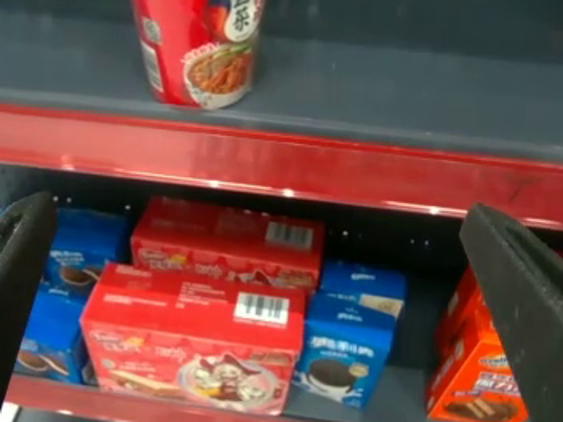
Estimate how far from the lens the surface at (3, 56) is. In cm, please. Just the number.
38.5

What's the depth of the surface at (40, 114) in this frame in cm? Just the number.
34.3

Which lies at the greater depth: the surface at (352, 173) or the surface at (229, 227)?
surface at (229, 227)

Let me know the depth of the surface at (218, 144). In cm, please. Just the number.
34.4

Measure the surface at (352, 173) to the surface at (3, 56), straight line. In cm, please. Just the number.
27.6

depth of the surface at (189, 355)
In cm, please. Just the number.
56.2

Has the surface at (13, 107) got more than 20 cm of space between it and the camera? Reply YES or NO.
YES.

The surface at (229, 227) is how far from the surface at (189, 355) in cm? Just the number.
16.7

